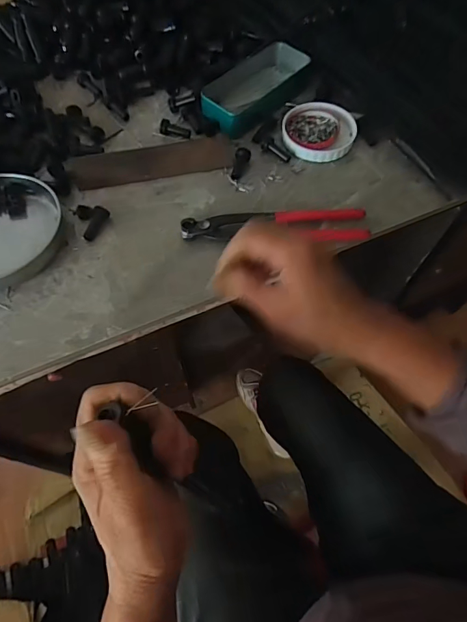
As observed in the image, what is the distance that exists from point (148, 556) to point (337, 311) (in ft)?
0.612

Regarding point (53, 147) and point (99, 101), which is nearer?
point (53, 147)

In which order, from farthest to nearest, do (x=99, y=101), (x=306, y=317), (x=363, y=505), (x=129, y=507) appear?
1. (x=99, y=101)
2. (x=363, y=505)
3. (x=306, y=317)
4. (x=129, y=507)

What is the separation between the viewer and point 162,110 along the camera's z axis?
1.793ft

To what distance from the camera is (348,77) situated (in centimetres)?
52.6

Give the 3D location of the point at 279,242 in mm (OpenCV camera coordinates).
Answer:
(32, -48, 286)

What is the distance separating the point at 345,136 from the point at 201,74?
221 millimetres

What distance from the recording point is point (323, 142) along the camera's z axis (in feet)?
1.646

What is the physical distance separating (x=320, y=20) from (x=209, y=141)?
0.249 m

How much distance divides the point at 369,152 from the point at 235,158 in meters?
0.169

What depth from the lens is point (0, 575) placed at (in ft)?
3.097

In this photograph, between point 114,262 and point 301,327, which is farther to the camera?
point 114,262

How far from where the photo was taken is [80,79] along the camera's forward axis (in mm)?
570

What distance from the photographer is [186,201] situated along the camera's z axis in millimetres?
467

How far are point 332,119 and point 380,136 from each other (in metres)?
0.065

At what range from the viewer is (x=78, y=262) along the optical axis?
0.431 metres

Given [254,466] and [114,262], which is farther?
[254,466]

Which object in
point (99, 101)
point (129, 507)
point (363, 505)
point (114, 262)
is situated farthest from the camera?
point (99, 101)

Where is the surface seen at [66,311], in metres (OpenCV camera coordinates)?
(-0.166, 0.001, 0.402)

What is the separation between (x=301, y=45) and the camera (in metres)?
0.556

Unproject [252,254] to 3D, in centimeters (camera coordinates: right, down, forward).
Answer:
(1.3, -4.1, 29.1)

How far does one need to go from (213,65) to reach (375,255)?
51.2 cm

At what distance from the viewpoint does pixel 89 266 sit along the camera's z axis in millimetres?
428
